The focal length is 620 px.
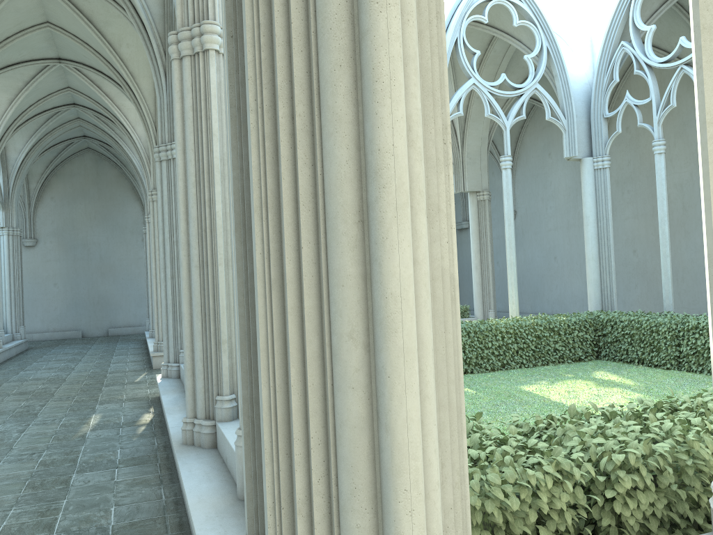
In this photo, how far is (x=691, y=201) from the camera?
15613 mm

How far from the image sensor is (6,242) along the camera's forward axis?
2013 centimetres

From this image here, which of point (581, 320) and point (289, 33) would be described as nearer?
point (289, 33)

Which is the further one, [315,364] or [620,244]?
[620,244]

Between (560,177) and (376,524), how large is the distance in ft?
65.8

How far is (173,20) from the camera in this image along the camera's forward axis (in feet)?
31.0

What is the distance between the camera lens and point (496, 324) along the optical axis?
35.8 feet

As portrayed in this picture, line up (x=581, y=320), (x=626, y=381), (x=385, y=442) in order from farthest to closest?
(x=581, y=320) → (x=626, y=381) → (x=385, y=442)

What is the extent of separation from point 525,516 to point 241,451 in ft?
6.54

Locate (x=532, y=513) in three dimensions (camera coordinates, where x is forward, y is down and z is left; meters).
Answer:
(2.64, 1.05, -0.75)

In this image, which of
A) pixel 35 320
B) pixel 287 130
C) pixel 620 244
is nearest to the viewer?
pixel 287 130

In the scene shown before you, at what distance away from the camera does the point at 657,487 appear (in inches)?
120

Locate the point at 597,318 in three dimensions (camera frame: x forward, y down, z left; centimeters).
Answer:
(1161, 95, -454)

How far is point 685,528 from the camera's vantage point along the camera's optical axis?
2966 mm

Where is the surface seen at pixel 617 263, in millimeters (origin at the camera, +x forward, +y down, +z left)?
(18071, -112, -7652)

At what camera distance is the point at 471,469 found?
267 centimetres

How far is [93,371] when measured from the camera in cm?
1389

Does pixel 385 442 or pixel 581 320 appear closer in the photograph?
pixel 385 442

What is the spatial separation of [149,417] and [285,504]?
726cm

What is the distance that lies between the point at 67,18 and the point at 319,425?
13932 mm

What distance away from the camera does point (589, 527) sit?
2.91 meters

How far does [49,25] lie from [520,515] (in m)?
14.8

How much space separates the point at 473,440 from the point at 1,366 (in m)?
16.1
